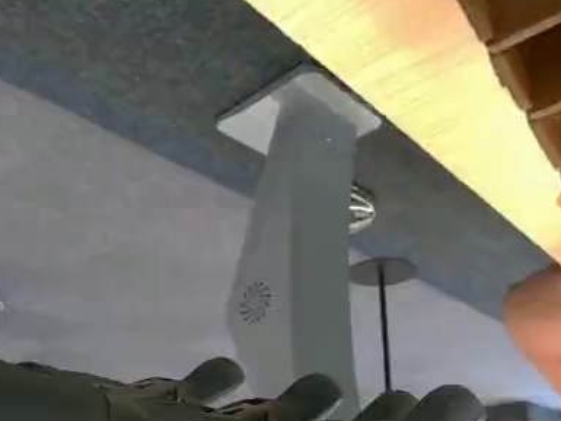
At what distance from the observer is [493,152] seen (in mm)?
382

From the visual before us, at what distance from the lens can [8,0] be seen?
1.259 m

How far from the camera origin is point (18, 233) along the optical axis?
218.1 centimetres

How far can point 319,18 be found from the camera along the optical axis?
291mm

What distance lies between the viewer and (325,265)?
4.468 feet

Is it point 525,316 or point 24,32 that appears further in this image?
point 24,32

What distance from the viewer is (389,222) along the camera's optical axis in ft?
6.928

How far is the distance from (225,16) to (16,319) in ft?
7.504

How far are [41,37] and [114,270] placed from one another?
127.4cm

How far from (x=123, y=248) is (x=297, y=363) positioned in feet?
4.054

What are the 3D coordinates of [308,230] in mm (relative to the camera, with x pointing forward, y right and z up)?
(1352, 60, -46)

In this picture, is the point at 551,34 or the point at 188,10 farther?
the point at 188,10

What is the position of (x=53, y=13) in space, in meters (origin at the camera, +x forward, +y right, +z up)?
(1.287, -0.449, 0.387)

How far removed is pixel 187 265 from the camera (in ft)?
7.968

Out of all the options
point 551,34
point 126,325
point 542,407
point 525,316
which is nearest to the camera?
point 551,34

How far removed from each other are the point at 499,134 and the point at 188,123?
130.9 centimetres

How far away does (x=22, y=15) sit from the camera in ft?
4.245

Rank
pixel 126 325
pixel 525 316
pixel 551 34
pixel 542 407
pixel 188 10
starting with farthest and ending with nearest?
1. pixel 542 407
2. pixel 126 325
3. pixel 188 10
4. pixel 525 316
5. pixel 551 34

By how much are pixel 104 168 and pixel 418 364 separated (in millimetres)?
2637

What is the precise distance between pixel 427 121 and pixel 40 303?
9.010 ft

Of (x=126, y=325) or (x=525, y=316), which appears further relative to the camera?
(x=126, y=325)

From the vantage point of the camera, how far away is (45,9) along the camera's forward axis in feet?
4.191

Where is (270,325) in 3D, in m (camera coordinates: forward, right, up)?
(1.270, -0.020, -0.235)
